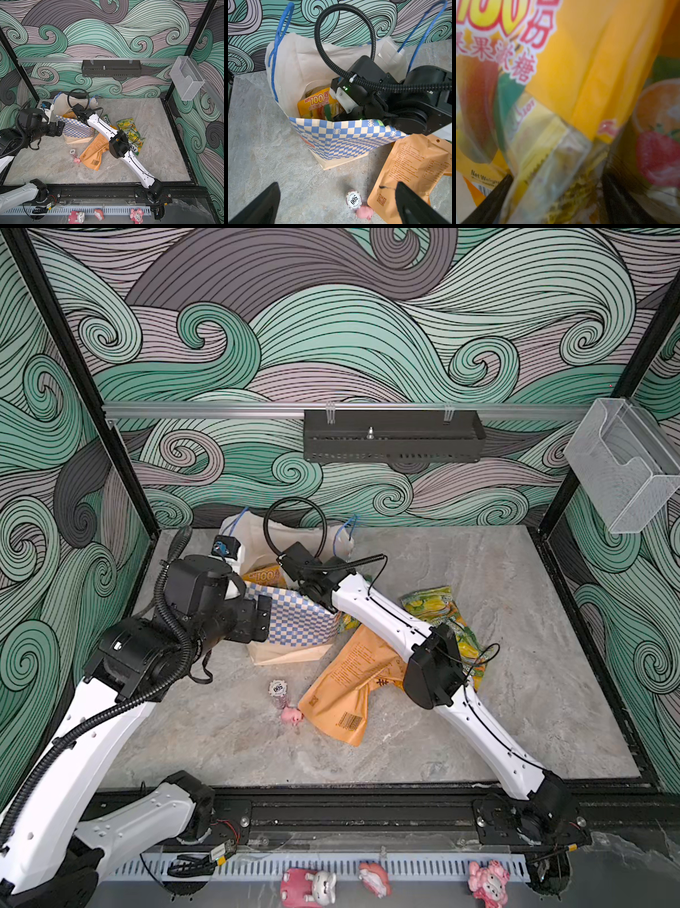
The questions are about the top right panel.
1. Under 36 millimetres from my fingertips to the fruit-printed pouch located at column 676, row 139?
No
